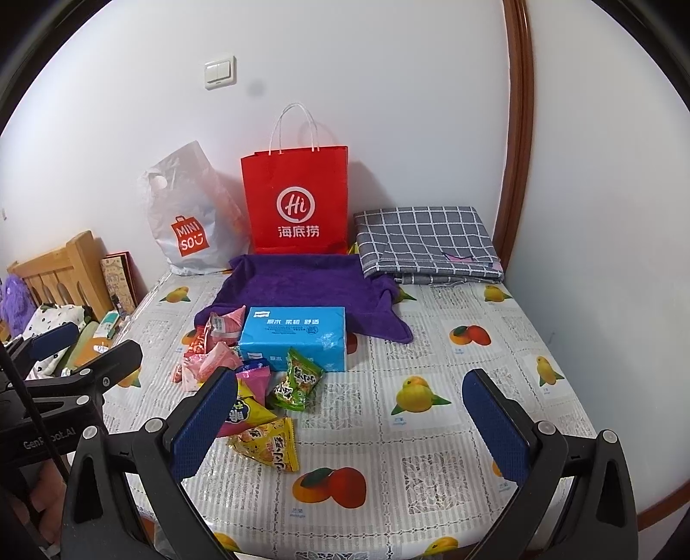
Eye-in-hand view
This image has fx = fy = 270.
Query: What's the distance from my viewpoint to the point at (398,389)? Give it in metres. Number only.
Result: 0.360
Query: What's the distance from my viewpoint to the point at (252,396)? Give it in metres. Number only.
Result: 0.294
Query: What's the distance from my viewpoint to the point at (506,223)? Give it in metres. Number only.
Result: 0.682
Query: What's the distance from my viewpoint to the point at (529,271)? Give it in metres. Number only.
Result: 0.631
Query: What's the distance from my viewpoint to the point at (304,268)? Give it in metres. Number only.
Result: 0.610
Query: What's the distance from my viewpoint to the point at (303,340)? Give it in metres. Number only.
Result: 0.361
Query: So how far away from us is the point at (135,256) in this picture? Give it in metres. Number only.
Result: 0.731
